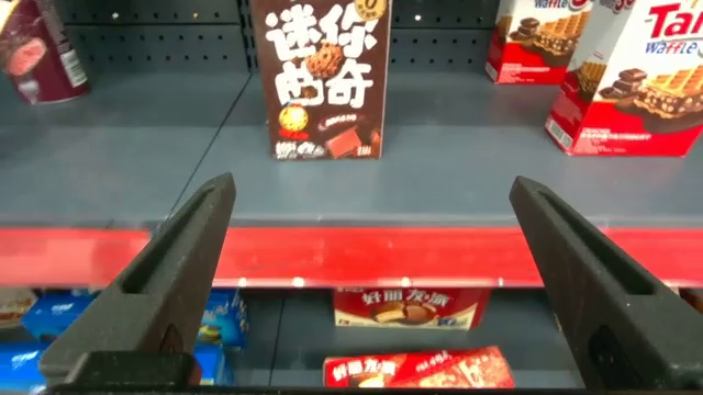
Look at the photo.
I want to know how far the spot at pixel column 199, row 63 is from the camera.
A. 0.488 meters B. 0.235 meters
A
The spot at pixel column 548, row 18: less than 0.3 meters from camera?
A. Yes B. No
B
